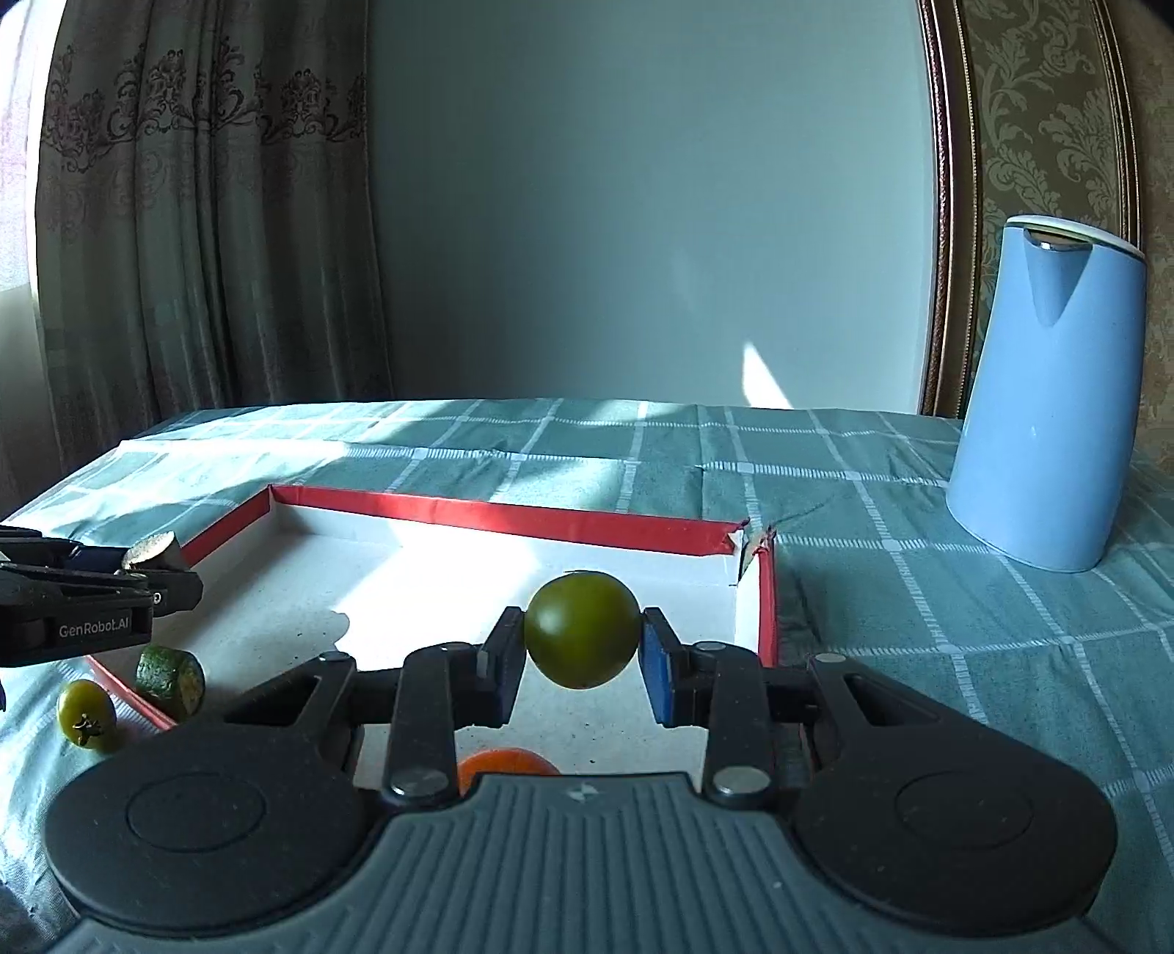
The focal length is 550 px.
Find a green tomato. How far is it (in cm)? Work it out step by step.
Pixel: (580, 627)
Endpoints: (540, 670), (624, 585)
Apparent size = √((624 - 540)² + (670 - 585)²) = 120 px
True size ≈ 2.9 cm
Distance = focal length · true size / apparent size = 550 · 2.9 / 120 = 13.3 cm
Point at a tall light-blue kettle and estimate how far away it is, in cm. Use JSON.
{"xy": [1041, 465], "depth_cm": 26.3}
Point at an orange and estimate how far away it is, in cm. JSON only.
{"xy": [499, 759], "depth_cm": 15.6}
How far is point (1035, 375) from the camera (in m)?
0.257
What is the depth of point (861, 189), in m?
0.751
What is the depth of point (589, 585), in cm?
13.2
